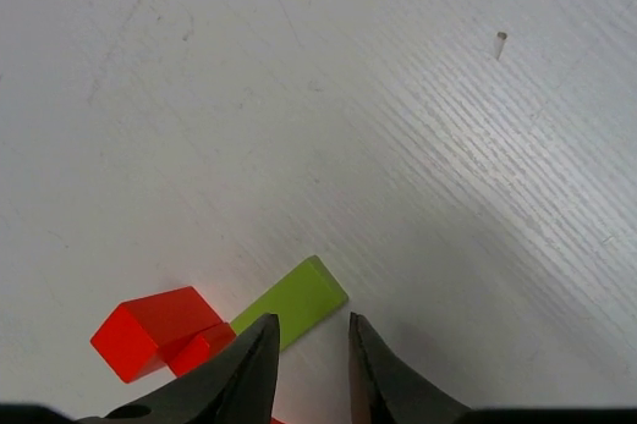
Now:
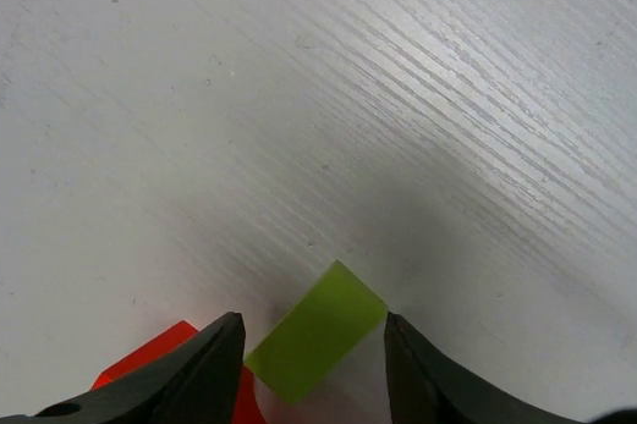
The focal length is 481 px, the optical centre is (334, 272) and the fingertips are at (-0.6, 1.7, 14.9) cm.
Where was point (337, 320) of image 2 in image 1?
[305, 301]
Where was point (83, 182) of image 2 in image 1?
[137, 168]
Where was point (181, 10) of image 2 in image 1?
[231, 52]
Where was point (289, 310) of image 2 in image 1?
[271, 289]
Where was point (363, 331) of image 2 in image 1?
[323, 316]
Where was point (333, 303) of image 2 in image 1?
[303, 289]
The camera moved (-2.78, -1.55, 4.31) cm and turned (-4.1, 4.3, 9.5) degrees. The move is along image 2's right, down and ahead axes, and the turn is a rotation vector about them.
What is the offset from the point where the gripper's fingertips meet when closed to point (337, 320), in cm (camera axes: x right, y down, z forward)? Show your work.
Same point in image 1: (305, 301)
Lens distortion: small
Corrected for the turn = (305, 301) rotated by (4.1, -4.3, -9.5) degrees = (271, 274)
Shift in x = 271 − 337 = -66 px
Pixels from centre = 271 − 334 = -63 px
Depth = (focal length × move right − pixels from centre × move ahead) ÷ shift = (481 × (-2.78) − (-63) × 4.31) ÷ (-66) = (-1337.18 − (-271.53)) ÷ (-66) = -1065.65 ÷ (-66) = 16.1 cm
Right of the camera = (x − centre x) × depth ÷ focal length = (337 − 334) × 16.1 ÷ 481 = 0.1 cm
Down from the camera = (y − centre y) × depth ÷ focal length = (320 − 272) × 16.1 ÷ 481 = 1.6 cm
From the fingertips = (right, down, depth) − fingertips = (0.1, 1.6, 16.1) − (-0.6, 1.7, 14.9) = (0.7, -0.1, 1.2) cm
Would the fingertips close on that exact spot? maybe
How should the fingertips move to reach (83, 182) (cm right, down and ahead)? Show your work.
Same point in image 1: (137, 168)
Lens distortion: small
Corrected for the turn = (137, 168) rotated by (4.1, -4.3, -9.5) degrees = (72, 166)
Shift in y = 166 − 182 = -16 px
Pixels from centre = 166 − 272 = -106 px
Depth = (focal length × move down − pixels from centre × move ahead) ÷ shift = (481 × (-1.55) − (-106) × 4.31) ÷ (-16) = (-745.55 − (-456.86)) ÷ (-16) = -288.69 ÷ (-16) = 18.0 cm
Right of the camera = (x − centre x) × depth ÷ focal length = (83 − 334) × 18.0 ÷ 481 = -9.4 cm
Down from the camera = (y − centre y) × depth ÷ focal length = (182 − 272) × 18.0 ÷ 481 = -3.4 cm
From the fingertips = (right, down, depth) − fingertips = (-9.4, -3.4, 18.0) − (-0.6, 1.7, 14.9) = (-8.8, -5.1, 3.1) cm
Would the fingertips close on that exact spot? no
